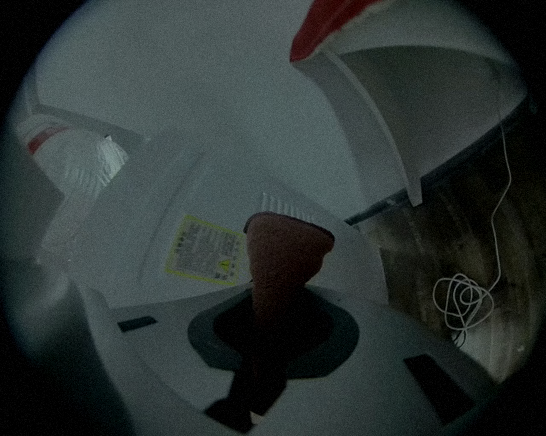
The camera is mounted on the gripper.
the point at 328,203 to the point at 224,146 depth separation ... 19 cm
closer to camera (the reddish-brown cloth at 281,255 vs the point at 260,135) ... the reddish-brown cloth at 281,255
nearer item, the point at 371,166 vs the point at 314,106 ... the point at 314,106
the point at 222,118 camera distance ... 27 cm
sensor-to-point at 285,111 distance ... 26 cm
